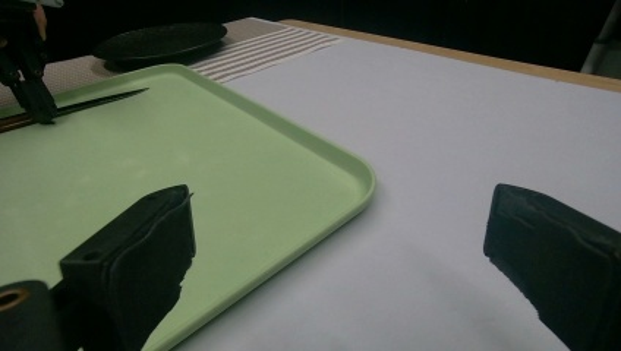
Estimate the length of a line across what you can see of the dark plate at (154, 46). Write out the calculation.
Real size ≈ 19.8 cm
Edge pixels: (94, 54), (223, 35)
Apparent size = √((223 - 94)² + (54 - 35)²) = 130 px
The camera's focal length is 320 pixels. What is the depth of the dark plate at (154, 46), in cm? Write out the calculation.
Distance from the camera = focal length × real size / apparent size = 320 × 19.8 / 130 = 48.7 cm
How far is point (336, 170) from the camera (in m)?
0.232
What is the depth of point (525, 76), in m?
0.358
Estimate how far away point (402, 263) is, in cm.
16.9
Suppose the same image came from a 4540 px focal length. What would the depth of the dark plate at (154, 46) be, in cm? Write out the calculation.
Distance from the camera = focal length × real size / apparent size = 4540 × 19.8 / 130 = 691.5 cm
